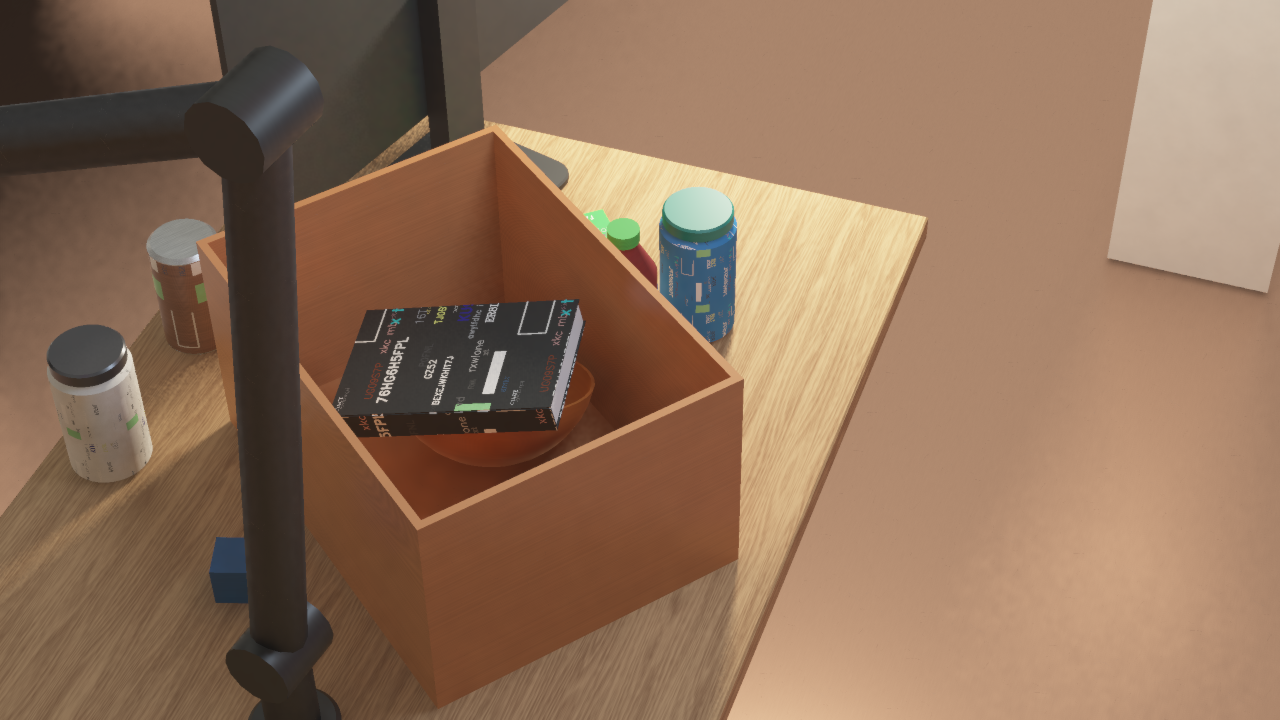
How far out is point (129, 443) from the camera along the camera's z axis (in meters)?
2.010

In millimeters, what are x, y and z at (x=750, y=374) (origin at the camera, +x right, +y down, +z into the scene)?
(105, 14, 2130)

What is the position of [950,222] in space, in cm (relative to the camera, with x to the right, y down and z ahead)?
(49.1, -21.7, 354.4)

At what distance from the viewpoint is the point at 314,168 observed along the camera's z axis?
6.838 feet

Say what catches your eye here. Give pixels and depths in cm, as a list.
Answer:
- book (461, 369): 191.7 cm

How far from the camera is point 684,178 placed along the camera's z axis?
2344 millimetres

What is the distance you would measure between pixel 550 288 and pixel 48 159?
75.0 cm

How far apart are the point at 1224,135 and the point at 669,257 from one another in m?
1.437

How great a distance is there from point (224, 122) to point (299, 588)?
466 millimetres

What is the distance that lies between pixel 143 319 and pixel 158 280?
133.5 cm

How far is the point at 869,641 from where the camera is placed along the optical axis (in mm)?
2934

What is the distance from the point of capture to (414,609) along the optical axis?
1.790 meters

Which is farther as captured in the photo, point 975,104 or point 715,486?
point 975,104

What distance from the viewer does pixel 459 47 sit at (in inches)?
85.10

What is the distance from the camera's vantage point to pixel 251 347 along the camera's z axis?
145.8 cm

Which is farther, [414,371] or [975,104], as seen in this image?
[975,104]

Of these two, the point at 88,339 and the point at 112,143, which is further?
the point at 88,339

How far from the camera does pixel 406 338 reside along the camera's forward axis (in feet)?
6.443
